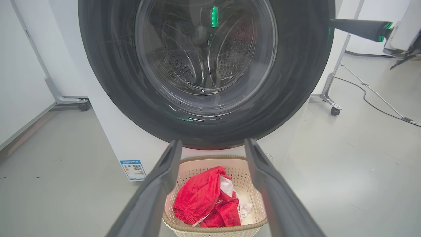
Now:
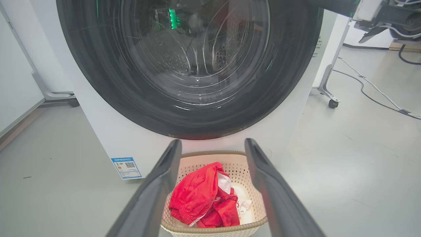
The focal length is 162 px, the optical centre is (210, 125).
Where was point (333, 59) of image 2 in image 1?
[334, 67]
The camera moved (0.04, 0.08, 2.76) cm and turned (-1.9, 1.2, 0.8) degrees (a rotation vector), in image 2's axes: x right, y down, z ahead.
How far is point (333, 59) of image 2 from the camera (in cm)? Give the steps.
In image 1: (334, 67)
Lens distortion: small
With the camera's turn undone = (334, 67) rotated by (1.9, -1.2, -0.8) degrees = (329, 60)
Shift in x = 329 - 333 = -4 px, too small to triangulate
Estimated depth ≈ 99.3 cm
